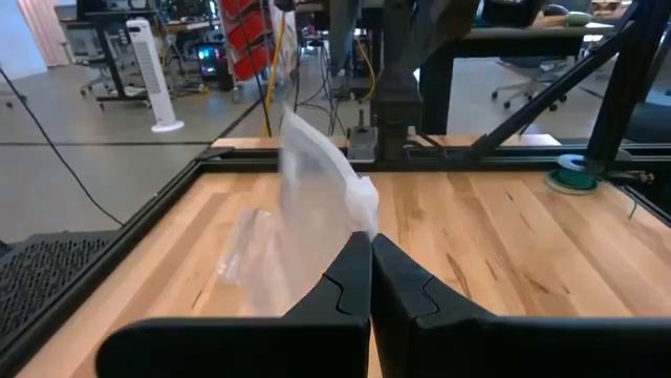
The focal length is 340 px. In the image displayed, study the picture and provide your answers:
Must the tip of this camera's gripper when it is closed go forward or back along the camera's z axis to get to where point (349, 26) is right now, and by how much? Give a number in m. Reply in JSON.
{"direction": "forward", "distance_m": 0.097}

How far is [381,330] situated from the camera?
8.2 centimetres

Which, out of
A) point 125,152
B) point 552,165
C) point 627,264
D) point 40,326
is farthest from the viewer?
point 125,152

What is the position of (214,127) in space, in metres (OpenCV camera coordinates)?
(-1.165, -0.607, 3.190)

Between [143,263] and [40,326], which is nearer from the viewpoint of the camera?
[40,326]

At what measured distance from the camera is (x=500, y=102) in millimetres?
3273

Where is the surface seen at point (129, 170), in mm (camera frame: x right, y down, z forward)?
(-1493, -154, 2413)

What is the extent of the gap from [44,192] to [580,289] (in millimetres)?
2833

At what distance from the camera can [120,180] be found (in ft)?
7.54

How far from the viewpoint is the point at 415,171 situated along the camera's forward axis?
2.041 ft

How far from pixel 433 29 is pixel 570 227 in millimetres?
393

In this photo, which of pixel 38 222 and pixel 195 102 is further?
pixel 195 102

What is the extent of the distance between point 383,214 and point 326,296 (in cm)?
44.8

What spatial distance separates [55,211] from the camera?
77.34 inches

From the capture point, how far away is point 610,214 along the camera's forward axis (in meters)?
0.48

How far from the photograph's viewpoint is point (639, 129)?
4.899 feet

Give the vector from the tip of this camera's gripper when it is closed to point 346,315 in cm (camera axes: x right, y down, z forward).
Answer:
(-0.9, 0.2, -5.2)

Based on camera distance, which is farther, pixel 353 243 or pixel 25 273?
pixel 25 273

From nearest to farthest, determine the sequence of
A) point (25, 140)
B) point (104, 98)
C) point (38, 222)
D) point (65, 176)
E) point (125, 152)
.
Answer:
1. point (38, 222)
2. point (65, 176)
3. point (125, 152)
4. point (25, 140)
5. point (104, 98)

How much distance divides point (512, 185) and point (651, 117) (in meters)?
1.60

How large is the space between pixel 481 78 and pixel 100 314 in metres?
4.49

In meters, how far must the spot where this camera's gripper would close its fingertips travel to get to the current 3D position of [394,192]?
0.46

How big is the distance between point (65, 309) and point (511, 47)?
1045 mm

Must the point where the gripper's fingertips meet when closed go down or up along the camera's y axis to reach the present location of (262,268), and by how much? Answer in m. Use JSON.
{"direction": "down", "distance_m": 0.074}

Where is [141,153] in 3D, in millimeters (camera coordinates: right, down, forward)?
(-1568, -305, 2684)

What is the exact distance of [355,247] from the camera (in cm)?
9.2

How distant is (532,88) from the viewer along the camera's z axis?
341.0cm
